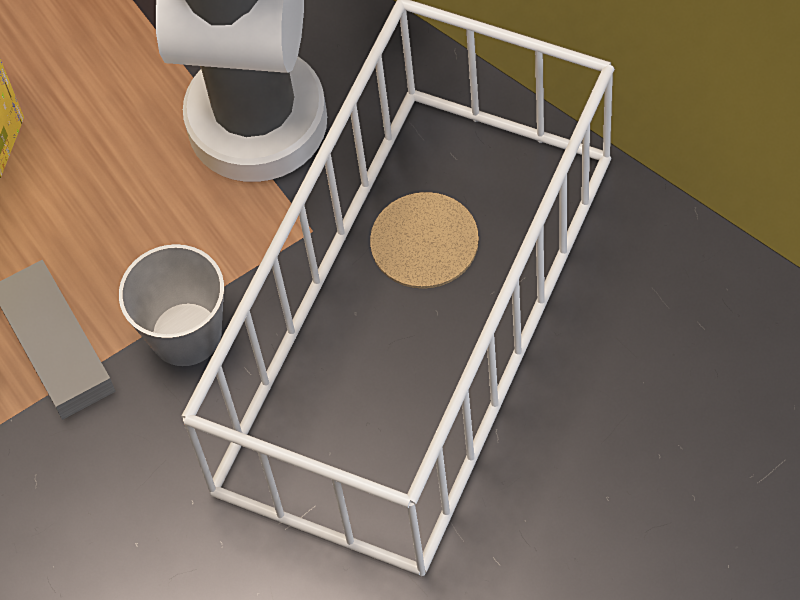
camera range to the block at column 53, row 340 ... 1.75 metres
camera range to the coaster at column 424, row 240 ... 1.80 metres
camera range to the point at column 298, row 124 ... 1.83 metres
